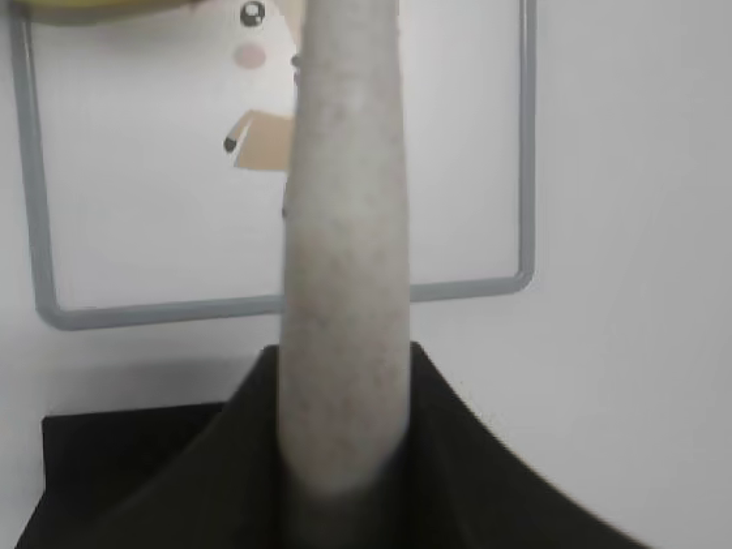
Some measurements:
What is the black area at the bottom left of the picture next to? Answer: The black area is next to a white surface, below the grey-bordered panel.
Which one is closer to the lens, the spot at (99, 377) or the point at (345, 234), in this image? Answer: The point at (345, 234).
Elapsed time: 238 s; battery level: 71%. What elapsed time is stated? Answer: The stated elapsed time is 238 s.
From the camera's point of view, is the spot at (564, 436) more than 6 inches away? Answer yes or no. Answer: Yes.
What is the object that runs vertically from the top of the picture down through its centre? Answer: It is a long, pale, off-white rod-like object with a rounded lower end.
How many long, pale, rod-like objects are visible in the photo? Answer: There is one long, pale, rod-like object visible.
